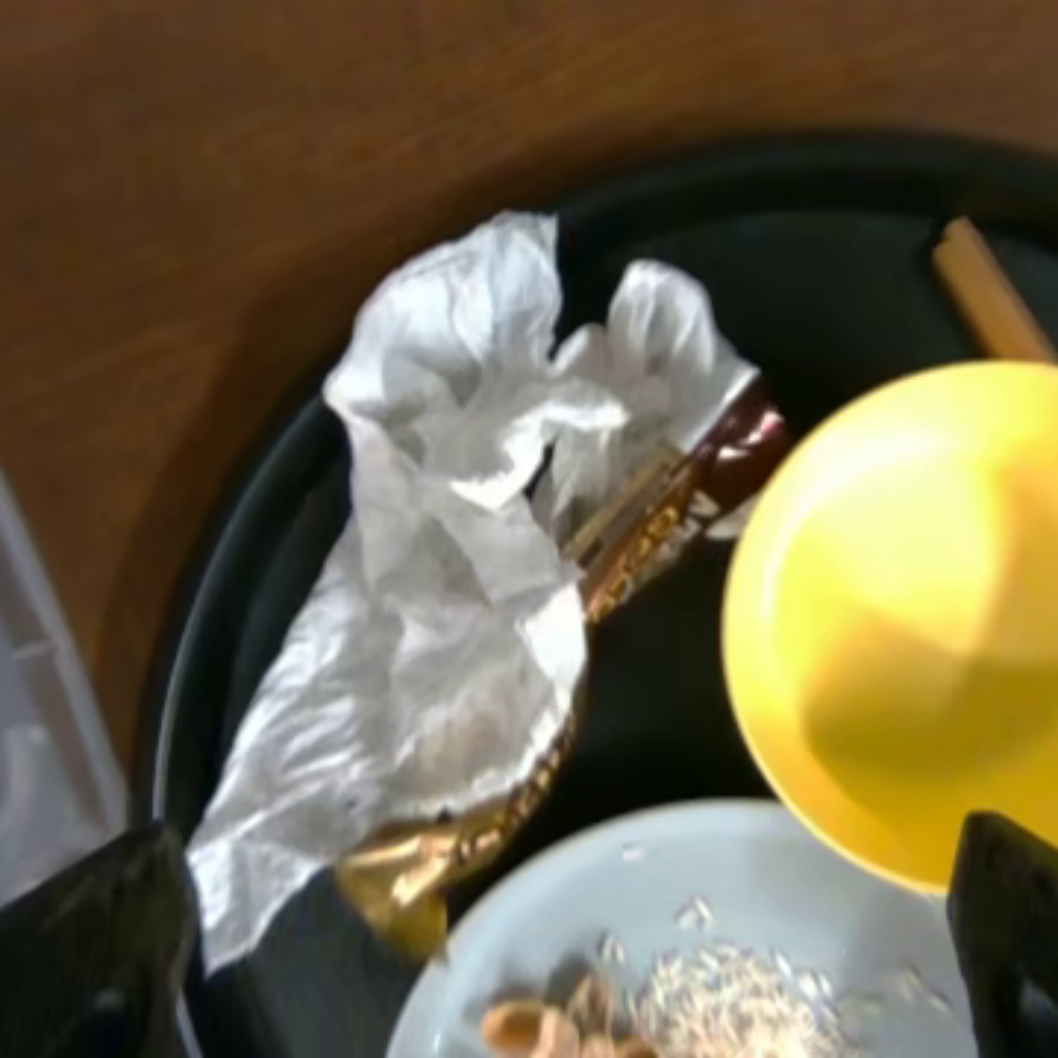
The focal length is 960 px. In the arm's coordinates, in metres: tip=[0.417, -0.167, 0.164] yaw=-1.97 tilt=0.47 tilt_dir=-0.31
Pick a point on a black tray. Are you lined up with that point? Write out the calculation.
Black tray: at (794, 218)
Spot straight below the gripper: (599, 663)
Gap right in the image ≈ 0.049 m
Gap up in the image ≈ 0.120 m
Image right, in the arm's axes = (cos(yaw), sin(yaw)) = (cos(-1.97), sin(-1.97)) = (-0.389, -0.921)
Image up, in the arm's axes = (-sin(yaw), cos(yaw)) = (0.921, -0.389)
Move = gap right * image right + gap up * image up = 0.049 * (-0.389, -0.921) + 0.120 * (0.921, -0.389) = (0.091, -0.092) m
New position = tip + move = (0.417, -0.167) + (0.091, -0.092) = (0.508, -0.259) m
Length of the move = sqrt(0.091^2 + (-0.092)^2) = 0.129 m
Lined up (within 0.02 m)? 0.129 >= 0.02, so no
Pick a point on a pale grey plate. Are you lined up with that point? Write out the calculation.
Pale grey plate: at (618, 886)
Spot straight below the gripper: (599, 663)
Gap right in the image ≈ 0.006 m
Gap up in the image ≈ -0.060 m
Image right, in the arm's axes = (cos(yaw), sin(yaw)) = (cos(-1.97), sin(-1.97)) = (-0.389, -0.921)
Image up, in the arm's axes = (-sin(yaw), cos(yaw)) = (0.921, -0.389)
Move = gap right * image right + gap up * image up = 0.006 * (-0.389, -0.921) + (-0.060) * (0.921, -0.389) = (-0.058, 0.018) m
New position = tip + move = (0.417, -0.167) + (-0.058, 0.018) = (0.359, -0.149) m
Length of the move = sqrt((-0.058)^2 + 0.018^2) = 0.061 m
Lined up (within 0.02 m)? 0.061 >= 0.02, so no
